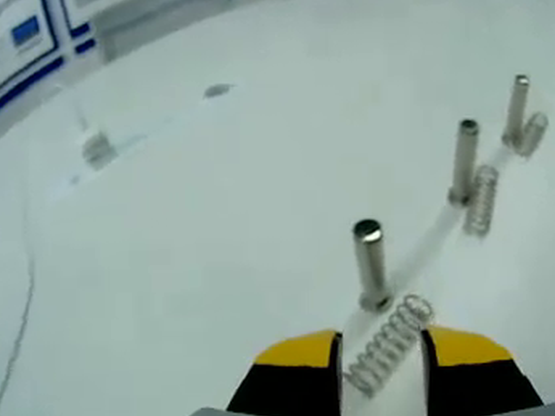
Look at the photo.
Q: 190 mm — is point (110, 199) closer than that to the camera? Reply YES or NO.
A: NO
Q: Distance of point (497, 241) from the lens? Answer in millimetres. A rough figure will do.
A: 166
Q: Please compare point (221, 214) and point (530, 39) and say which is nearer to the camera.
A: point (221, 214)
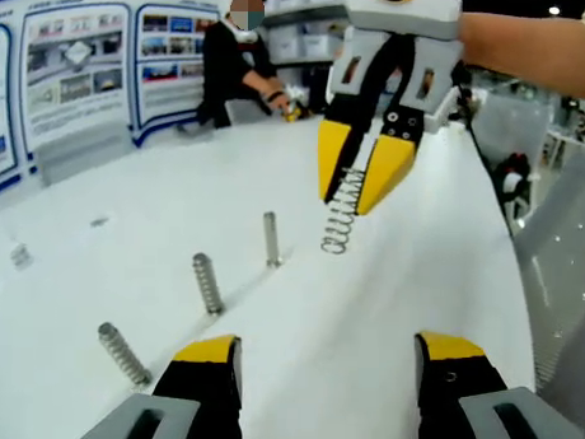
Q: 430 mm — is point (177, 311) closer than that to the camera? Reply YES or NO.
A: YES
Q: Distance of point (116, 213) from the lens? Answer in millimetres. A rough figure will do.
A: 420
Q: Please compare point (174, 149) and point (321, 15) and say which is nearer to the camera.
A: point (174, 149)
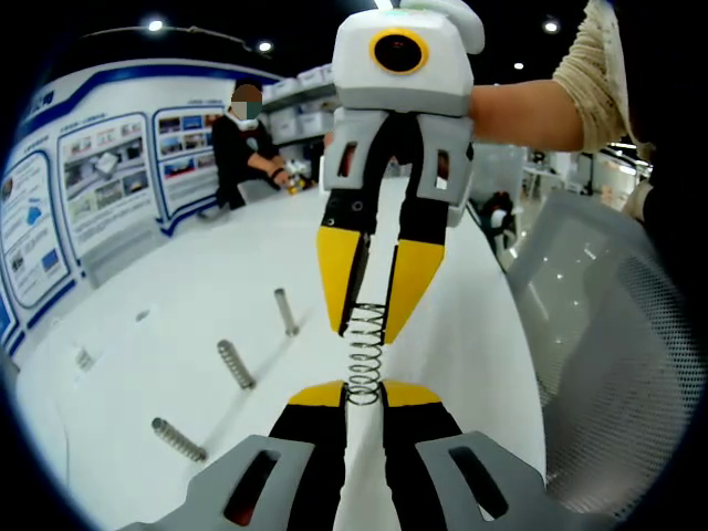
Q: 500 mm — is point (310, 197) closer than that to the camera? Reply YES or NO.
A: NO
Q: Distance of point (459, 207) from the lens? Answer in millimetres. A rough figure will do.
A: 102
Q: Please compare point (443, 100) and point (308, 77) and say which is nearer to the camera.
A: point (443, 100)
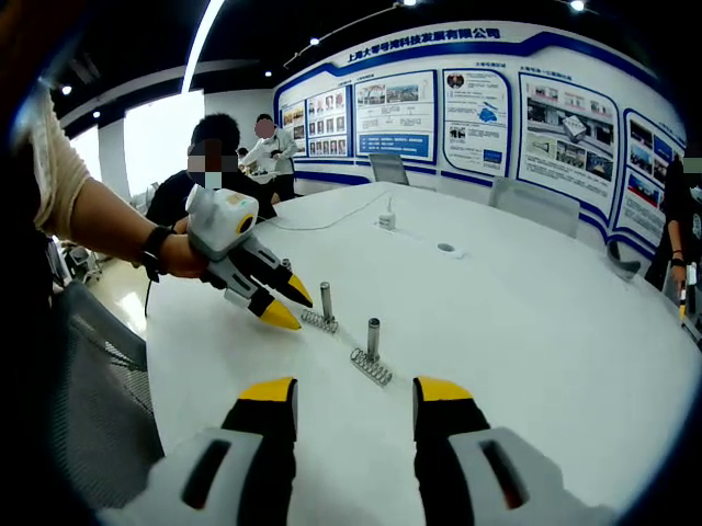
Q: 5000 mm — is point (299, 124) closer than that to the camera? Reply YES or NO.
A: YES
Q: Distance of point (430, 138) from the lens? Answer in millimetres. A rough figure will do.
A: 1974
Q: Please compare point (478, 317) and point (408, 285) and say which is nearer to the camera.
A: point (478, 317)
